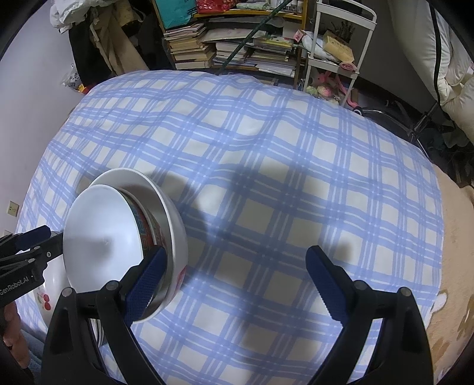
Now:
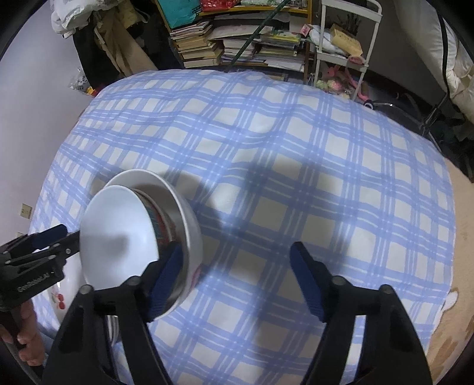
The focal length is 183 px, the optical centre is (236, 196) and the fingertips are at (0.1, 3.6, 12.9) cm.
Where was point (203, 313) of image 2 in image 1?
[188, 316]
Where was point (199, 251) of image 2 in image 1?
[184, 253]
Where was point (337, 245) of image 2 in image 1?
[324, 248]
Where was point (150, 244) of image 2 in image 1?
[135, 245]
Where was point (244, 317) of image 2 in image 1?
[230, 320]
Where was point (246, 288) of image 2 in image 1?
[232, 290]
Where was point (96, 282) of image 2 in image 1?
[79, 284]
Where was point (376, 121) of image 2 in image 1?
[365, 127]
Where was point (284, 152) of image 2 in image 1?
[271, 155]
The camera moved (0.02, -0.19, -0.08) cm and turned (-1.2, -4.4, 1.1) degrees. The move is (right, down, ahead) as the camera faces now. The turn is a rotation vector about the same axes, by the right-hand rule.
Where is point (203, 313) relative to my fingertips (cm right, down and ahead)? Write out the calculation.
Same point in image 1: (188, 316)
Lens distortion: too large to triangulate
Depth ≈ 15.4 cm
Right of the camera ≈ -3.3 cm
Down from the camera ≈ 11.8 cm
From the fingertips = (right, down, depth) − fingertips = (-3.3, 11.8, 15.4) − (0.1, 3.6, 12.9) = (-3.4, 8.2, 2.5) cm
Would closing now pinch that exact spot? no
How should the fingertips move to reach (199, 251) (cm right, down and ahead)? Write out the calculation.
Same point in image 1: (184, 253)
Lens distortion: small
Without the rotation = (184, 253) rotated by (1.2, 4.4, -1.1) degrees = (200, 249)
Shift in y = 249 − 251 = -2 px, too small to triangulate
Depth ≈ 14.2 cm
Right of the camera ≈ -3.0 cm
Down from the camera ≈ 4.5 cm
From the fingertips = (right, down, depth) − fingertips = (-3.0, 4.5, 14.2) − (0.1, 3.6, 12.9) = (-3.1, 0.9, 1.3) cm
Would closing now pinch that exact spot? maybe
